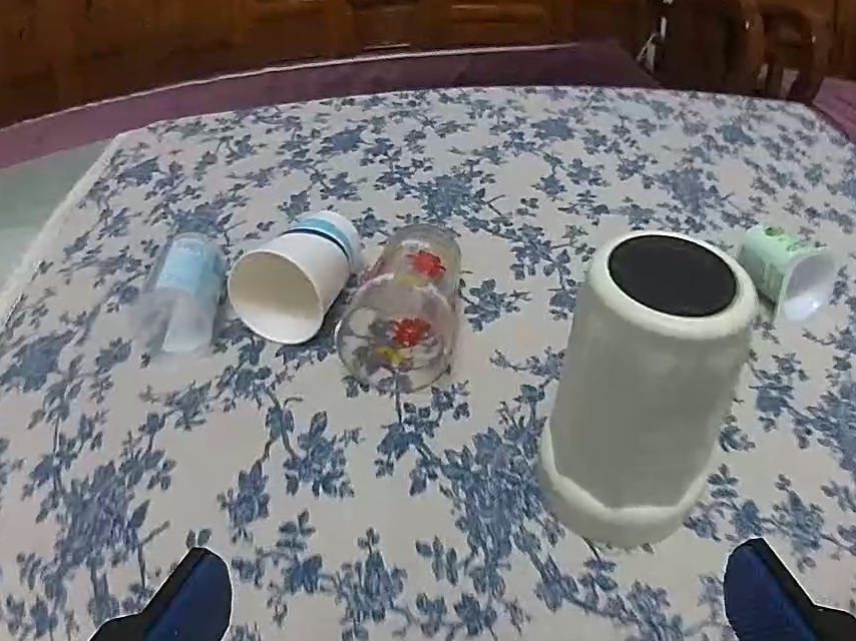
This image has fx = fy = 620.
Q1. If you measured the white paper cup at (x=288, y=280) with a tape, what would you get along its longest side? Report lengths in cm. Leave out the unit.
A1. 9.9

